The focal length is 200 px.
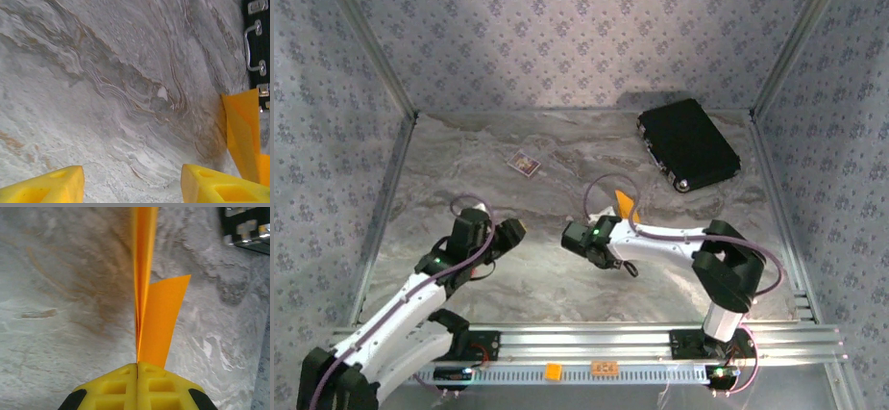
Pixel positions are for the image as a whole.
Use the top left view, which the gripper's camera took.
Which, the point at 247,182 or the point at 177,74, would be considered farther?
the point at 177,74

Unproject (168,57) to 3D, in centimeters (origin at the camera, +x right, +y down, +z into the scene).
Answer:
(4.8, -6.4, 29.3)

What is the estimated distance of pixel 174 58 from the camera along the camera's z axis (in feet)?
0.994

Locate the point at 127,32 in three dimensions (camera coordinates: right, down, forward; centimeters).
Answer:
(-0.9, -8.6, 24.5)

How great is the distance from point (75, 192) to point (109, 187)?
0.471ft

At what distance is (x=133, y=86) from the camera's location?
0.245 meters

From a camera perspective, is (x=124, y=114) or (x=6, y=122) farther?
(x=124, y=114)

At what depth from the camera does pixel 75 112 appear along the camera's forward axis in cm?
19.3

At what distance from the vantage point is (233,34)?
451 millimetres

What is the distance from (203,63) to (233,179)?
12.25 inches

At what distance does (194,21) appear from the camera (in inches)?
13.69

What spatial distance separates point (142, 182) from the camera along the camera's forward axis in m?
0.244

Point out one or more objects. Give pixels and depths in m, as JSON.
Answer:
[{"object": "case", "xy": [267, 40], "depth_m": 0.457}, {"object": "paper", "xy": [242, 126], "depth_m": 0.348}]

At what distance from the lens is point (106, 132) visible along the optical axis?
0.215 meters

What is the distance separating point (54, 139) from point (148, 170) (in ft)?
0.423

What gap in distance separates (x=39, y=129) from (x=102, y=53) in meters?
0.103

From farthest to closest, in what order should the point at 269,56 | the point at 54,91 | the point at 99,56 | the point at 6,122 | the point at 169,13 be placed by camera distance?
the point at 269,56
the point at 169,13
the point at 99,56
the point at 54,91
the point at 6,122

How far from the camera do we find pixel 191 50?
33.5 centimetres
